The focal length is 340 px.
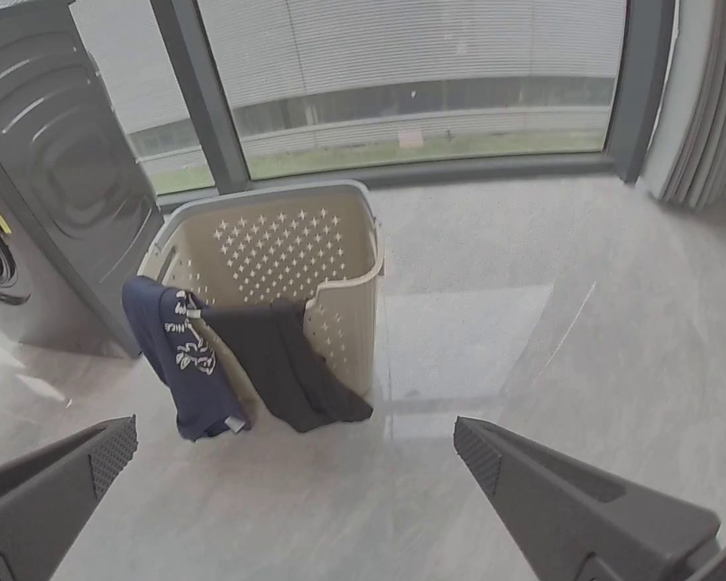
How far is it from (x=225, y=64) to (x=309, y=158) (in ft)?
1.460

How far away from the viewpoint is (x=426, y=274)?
90.6 cm

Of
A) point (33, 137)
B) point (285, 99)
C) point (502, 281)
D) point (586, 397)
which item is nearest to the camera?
point (33, 137)

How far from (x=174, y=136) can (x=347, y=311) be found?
3.408ft

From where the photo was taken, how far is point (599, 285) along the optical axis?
838mm

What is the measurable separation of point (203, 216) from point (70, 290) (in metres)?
0.327

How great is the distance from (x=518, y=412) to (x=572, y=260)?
486mm

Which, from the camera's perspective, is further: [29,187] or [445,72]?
[445,72]

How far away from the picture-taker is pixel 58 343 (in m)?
0.715

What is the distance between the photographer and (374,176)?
1.179 meters

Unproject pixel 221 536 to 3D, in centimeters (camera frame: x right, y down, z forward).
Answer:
(-22.5, 44.7, 50.5)

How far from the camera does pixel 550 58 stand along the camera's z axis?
0.945m

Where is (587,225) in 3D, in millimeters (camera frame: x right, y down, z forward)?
(710, -182, 994)

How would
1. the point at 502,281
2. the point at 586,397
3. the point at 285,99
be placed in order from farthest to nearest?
the point at 285,99 → the point at 502,281 → the point at 586,397

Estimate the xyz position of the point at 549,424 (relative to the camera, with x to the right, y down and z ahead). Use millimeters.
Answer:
(365, 259, 626)

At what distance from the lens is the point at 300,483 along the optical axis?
577mm

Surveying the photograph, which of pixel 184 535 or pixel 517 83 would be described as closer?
pixel 184 535

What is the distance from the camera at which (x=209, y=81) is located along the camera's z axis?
858mm

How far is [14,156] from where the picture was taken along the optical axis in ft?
1.174

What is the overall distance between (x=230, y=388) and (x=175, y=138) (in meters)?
0.989

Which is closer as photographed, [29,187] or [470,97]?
[29,187]

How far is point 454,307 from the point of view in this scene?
83.1cm

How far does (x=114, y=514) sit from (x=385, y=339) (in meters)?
0.686
